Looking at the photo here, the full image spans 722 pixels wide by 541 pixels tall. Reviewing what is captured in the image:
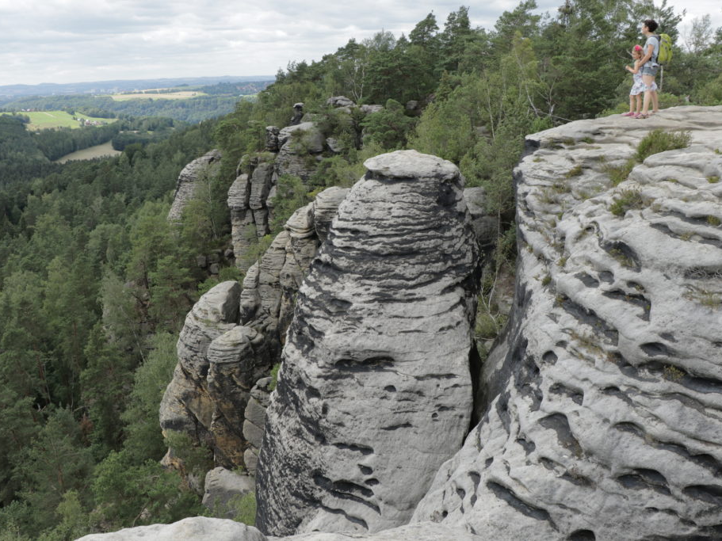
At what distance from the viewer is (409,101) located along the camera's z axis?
4872cm

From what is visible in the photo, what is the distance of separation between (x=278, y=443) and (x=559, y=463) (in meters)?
8.07

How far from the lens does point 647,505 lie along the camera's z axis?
698cm

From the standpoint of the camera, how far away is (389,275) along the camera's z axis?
41.8ft

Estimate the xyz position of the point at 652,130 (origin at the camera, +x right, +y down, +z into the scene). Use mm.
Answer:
(7107, -3422, 11823)

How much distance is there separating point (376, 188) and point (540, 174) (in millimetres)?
4366

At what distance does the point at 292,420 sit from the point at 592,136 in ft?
35.4

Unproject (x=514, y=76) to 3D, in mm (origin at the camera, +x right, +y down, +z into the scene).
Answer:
(9690, -12260, 30403)

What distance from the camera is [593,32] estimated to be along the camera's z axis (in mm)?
37486

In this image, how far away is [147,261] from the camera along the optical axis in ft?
137

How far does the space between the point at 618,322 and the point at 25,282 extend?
6837 centimetres

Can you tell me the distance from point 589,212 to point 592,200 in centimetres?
46

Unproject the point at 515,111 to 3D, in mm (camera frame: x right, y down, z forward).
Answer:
(7914, -8173, 24704)

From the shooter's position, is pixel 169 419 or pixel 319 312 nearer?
pixel 319 312

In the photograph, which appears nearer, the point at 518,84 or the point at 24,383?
the point at 518,84

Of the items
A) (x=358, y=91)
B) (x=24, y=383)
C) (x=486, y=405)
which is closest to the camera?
(x=486, y=405)

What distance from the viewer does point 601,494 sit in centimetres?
719

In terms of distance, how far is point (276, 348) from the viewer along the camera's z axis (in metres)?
25.5

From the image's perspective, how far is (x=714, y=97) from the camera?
22809 mm

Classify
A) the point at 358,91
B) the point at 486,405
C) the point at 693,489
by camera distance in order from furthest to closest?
1. the point at 358,91
2. the point at 486,405
3. the point at 693,489

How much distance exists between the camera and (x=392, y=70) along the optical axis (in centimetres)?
4774

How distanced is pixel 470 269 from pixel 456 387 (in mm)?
3420
